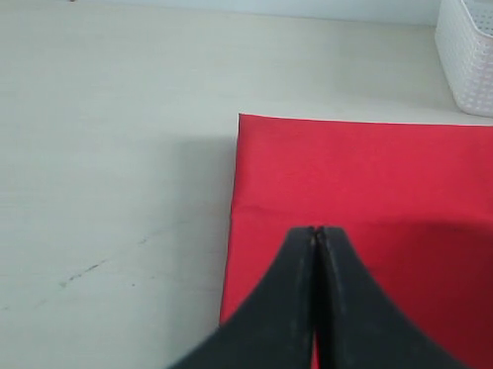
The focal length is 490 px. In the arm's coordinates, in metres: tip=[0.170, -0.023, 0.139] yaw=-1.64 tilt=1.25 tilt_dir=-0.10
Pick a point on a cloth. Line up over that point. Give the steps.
Cloth: at (396, 174)
Spot straight below the gripper: below the picture
Gap right in the picture ≈ 0.078 m
Gap up in the picture ≈ 0.205 m
Picture right, in the arm's axes = (cos(yaw), sin(yaw)) = (cos(-1.64), sin(-1.64)) = (-0.069, -0.998)
Picture up, in the arm's axes = (-sin(yaw), cos(yaw)) = (0.998, -0.069)
Move = gap right × picture right + gap up × picture up = 0.078 × (-0.069, -0.998) + 0.205 × (0.998, -0.069) = (0.199, -0.092) m
New position = tip + move = (0.170, -0.023) + (0.199, -0.092) = (0.369, -0.115) m
Length of the move = √(0.199² + (-0.092)²) = 0.219 m
Lined up before the move (within 0.02 m)? 0.219 ≥ 0.02, so no
